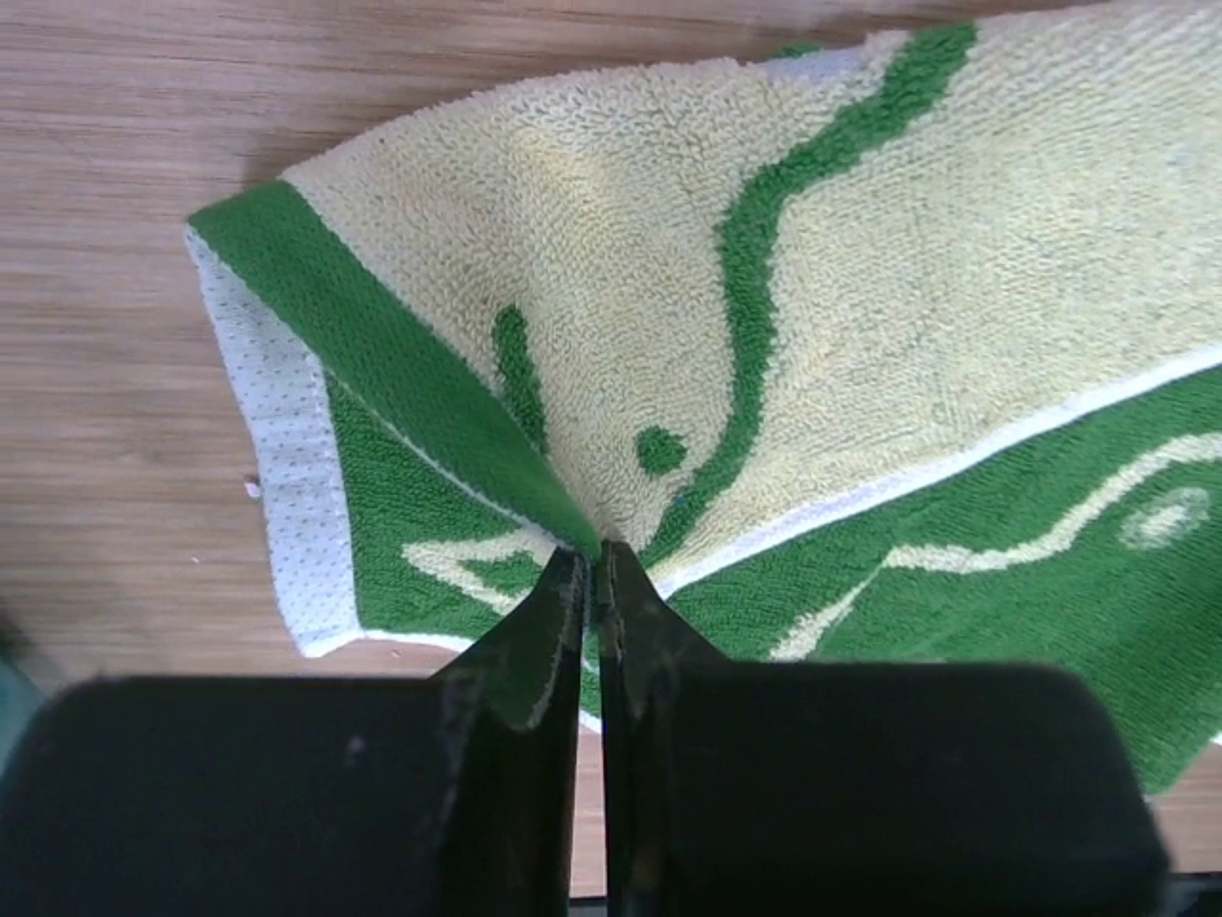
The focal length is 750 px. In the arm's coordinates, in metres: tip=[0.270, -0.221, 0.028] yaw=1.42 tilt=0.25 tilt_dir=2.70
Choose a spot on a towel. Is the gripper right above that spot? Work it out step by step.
Towel: at (846, 329)
Spot straight below the gripper: (592, 518)
Error right in the image: about 0.047 m
Error up in the image: about 0.042 m
Image right, in the arm's axes = (cos(yaw), sin(yaw)) = (cos(1.42), sin(1.42)) = (0.150, 0.989)
Image up, in the arm's axes = (-sin(yaw), cos(yaw)) = (-0.989, 0.150)
Move = error right * image right + error up * image up = 0.047 * (0.150, 0.989) + 0.042 * (-0.989, 0.150) = (-0.034, 0.053) m
Target = tip + move = (0.270, -0.221) + (-0.034, 0.053) = (0.236, -0.168) m
Distance to move = sqrt((-0.034)^2 + 0.053^2) = 0.063 m
Lined up (within 0.02 m)? 0.063 >= 0.02, so no
